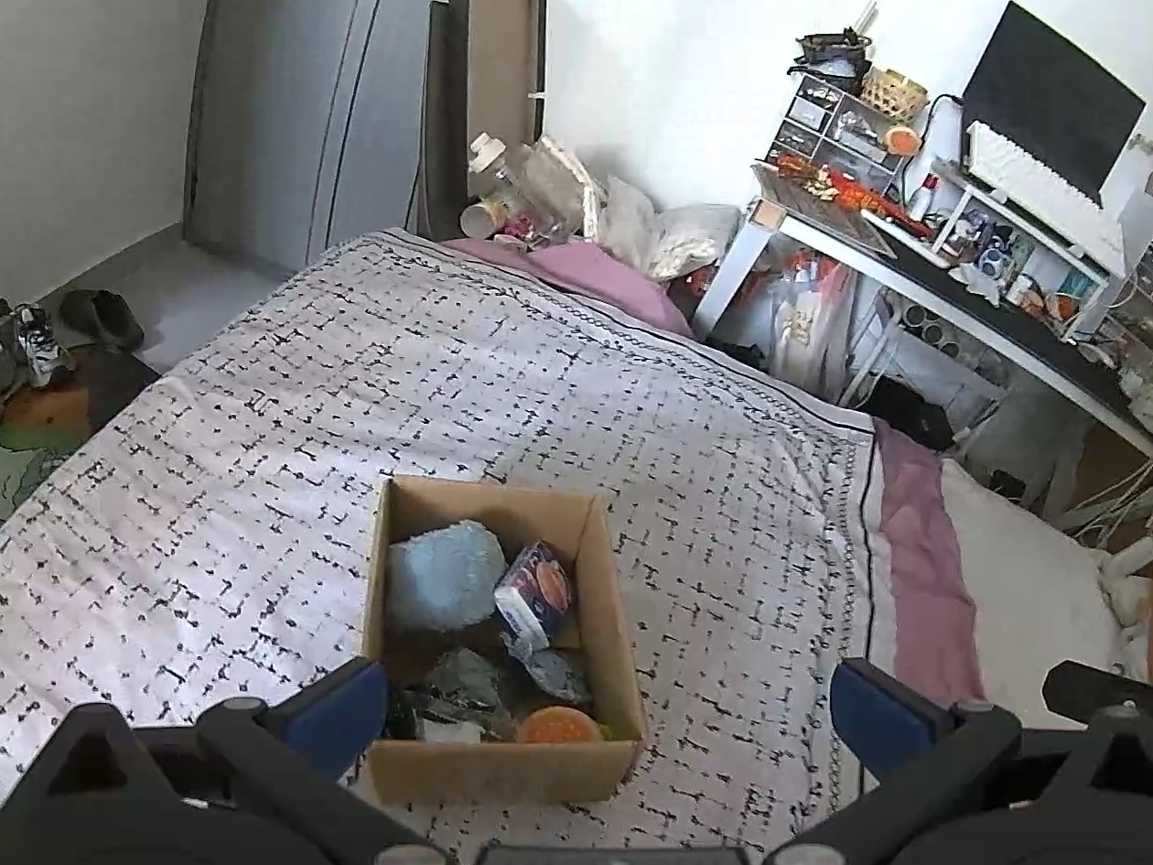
Find the distance between the purple tissue pack and the camera. Round it. Don't use digits.
Answer: Forty-seven centimetres.
Is there a pale blue plush in view? (Y/N)
Answer: Y.
Find the patterned bedspread and give the pixel.
Answer: (x=271, y=459)
